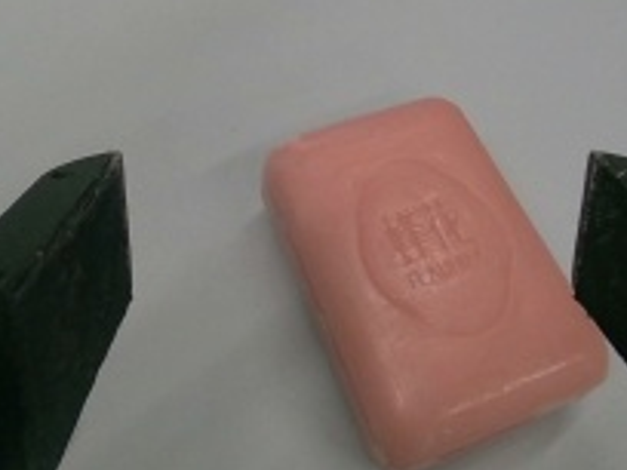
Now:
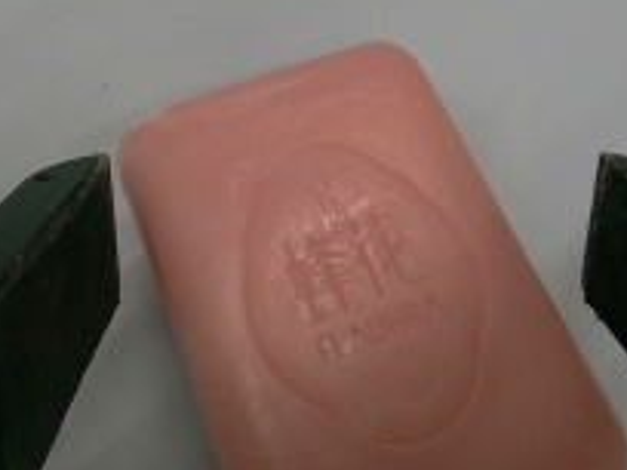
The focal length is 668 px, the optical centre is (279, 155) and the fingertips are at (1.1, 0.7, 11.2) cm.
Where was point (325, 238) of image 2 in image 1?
[409, 215]
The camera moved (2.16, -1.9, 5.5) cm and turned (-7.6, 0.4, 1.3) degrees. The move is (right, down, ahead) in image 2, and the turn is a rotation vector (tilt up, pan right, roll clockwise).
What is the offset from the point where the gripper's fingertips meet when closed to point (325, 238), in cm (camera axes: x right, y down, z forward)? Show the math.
Same point in image 1: (409, 215)
Lens distortion: small
Without the rotation = (409, 215) rotated by (7.6, -0.4, -1.3) degrees = (404, 123)
Disparity in y = 123 - 238 = -115 px
Pixels from centre = 123 - 155 = -32 px
Depth = (focal length × move down - pixels from centre × move ahead) / disparity = (668 × (-1.9) - (-32) × 5.5) / (-115) = (-1269.2 - (-176)) / (-115) = -1093.2 / (-115) = 9.5 cm
Right of the camera = (x - centre x) × depth / focal length = (325 - 279) × 9.5 / 668 = 0.7 cm
Down from the camera = (y - centre y) × depth / focal length = (238 - 155) × 9.5 / 668 = 1.2 cm
Offset = (right, down, depth) - fingertips = (0.7, 1.2, 9.5) - (1.1, 0.7, 11.2) = (-0.4, 0.5, -1.7) cm
Is that point where the fingertips would close? yes
